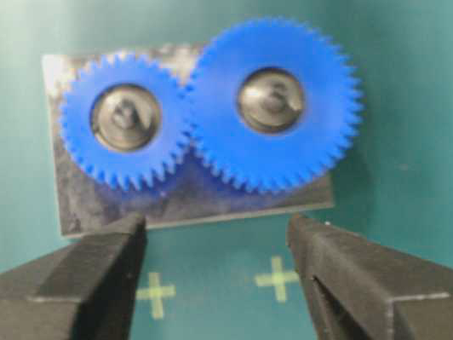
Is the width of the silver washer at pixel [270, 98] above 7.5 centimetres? No.
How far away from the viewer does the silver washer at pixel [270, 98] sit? 28 centimetres.
